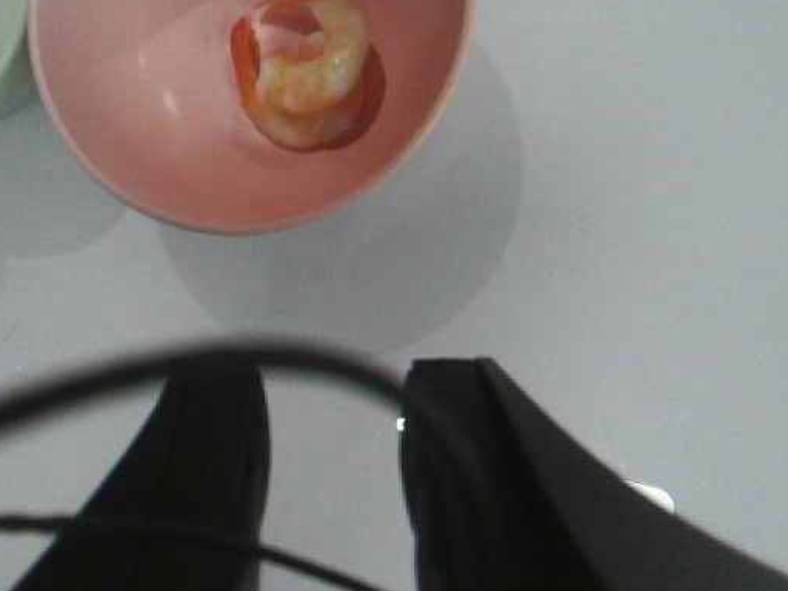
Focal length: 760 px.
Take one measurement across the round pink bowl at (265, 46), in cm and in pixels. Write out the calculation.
Actual size ≈ 13.1 cm
Edges: (31, 46), (465, 46)
Apparent size = 465 - 31 = 434 px
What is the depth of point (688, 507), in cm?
24.5
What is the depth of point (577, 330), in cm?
25.6
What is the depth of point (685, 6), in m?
0.258
